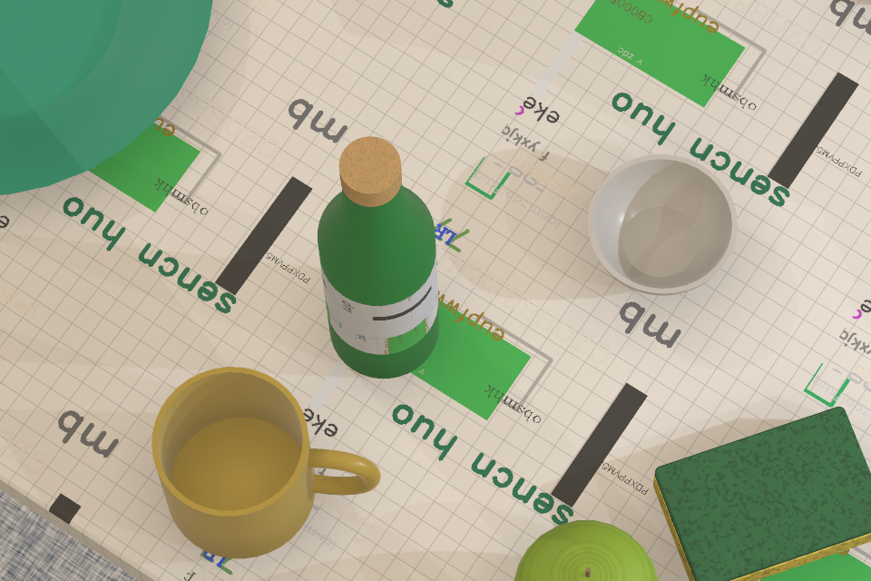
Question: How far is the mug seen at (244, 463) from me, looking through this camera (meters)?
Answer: 1.85 meters

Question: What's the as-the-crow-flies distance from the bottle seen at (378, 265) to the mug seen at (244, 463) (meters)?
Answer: 0.18 meters

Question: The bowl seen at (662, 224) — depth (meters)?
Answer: 1.90 meters

